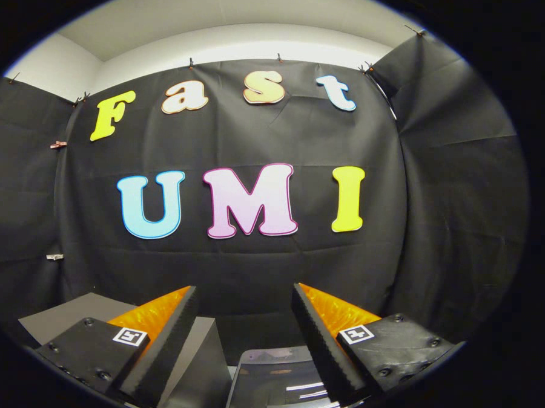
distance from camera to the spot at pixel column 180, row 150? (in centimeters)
Estimated at 75.6 cm.

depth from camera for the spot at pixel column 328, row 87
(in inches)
About 34.0 in.

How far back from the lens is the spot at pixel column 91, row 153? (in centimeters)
The camera is 67.2 cm from the spot at pixel column 91, row 153.

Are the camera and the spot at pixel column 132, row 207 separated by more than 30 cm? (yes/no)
yes

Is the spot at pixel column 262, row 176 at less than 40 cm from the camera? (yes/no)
no

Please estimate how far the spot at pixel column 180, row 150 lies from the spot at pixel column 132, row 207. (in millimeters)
Approximately 371 mm.

